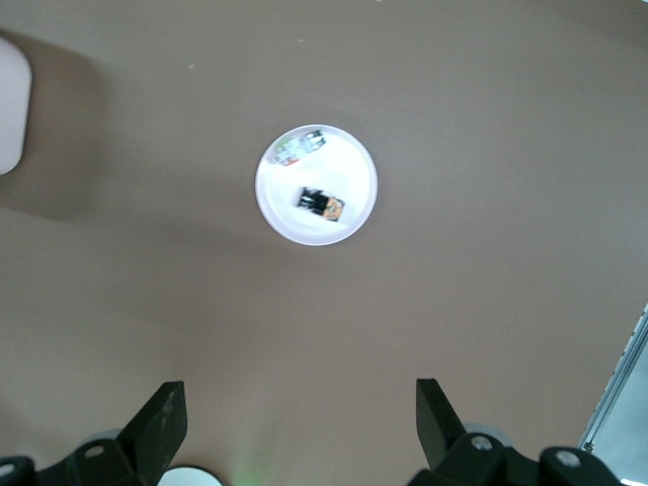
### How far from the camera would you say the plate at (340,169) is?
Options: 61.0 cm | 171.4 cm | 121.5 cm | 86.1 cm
61.0 cm

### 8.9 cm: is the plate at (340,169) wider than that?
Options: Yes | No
Yes

